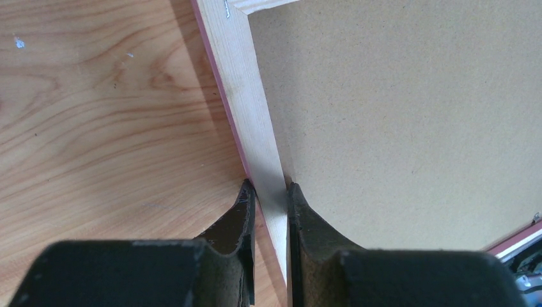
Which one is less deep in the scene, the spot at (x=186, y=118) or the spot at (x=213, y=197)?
the spot at (x=186, y=118)
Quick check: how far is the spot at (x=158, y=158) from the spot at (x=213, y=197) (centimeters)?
around 3.6 centimetres
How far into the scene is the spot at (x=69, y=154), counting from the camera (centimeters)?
around 11.1 centimetres
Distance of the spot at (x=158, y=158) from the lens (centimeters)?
around 12.6 centimetres
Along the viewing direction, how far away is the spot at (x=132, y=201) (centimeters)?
around 13.2 centimetres
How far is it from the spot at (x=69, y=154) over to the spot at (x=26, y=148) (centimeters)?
around 1.3 centimetres
